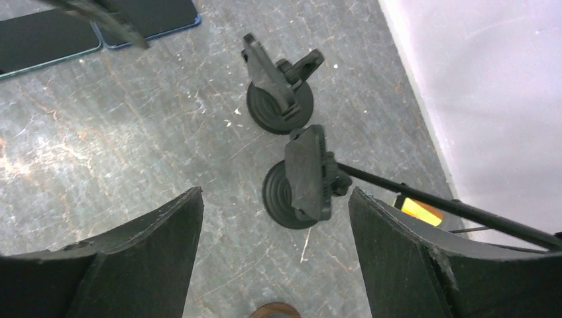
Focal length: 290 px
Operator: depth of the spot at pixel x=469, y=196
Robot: 0.557 m
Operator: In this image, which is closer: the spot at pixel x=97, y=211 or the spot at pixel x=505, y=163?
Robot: the spot at pixel x=97, y=211
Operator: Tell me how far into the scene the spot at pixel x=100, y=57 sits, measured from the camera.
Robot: 0.407 m
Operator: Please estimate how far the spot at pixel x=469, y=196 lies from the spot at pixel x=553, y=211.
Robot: 0.127 m
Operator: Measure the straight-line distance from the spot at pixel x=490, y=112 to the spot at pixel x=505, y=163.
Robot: 0.091 m
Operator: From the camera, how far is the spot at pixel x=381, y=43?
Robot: 0.558 m
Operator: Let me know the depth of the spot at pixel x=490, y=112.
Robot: 0.475 m
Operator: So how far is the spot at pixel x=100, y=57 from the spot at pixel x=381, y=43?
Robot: 0.487 m
